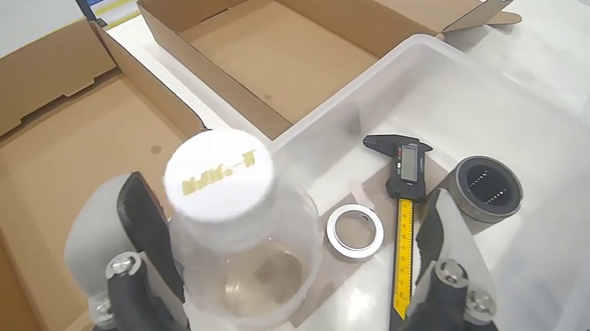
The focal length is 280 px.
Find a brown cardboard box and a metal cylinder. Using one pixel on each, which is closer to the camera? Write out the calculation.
Brown cardboard box: pixel (277, 27), depth ≈ 42.0 cm
Metal cylinder: pixel (485, 190), depth ≈ 21.8 cm
Compare the depths: 21.8 < 42.0
Closer to the camera: metal cylinder
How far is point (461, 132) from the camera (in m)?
0.283
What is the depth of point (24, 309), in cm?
21.1
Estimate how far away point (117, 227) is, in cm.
8.9
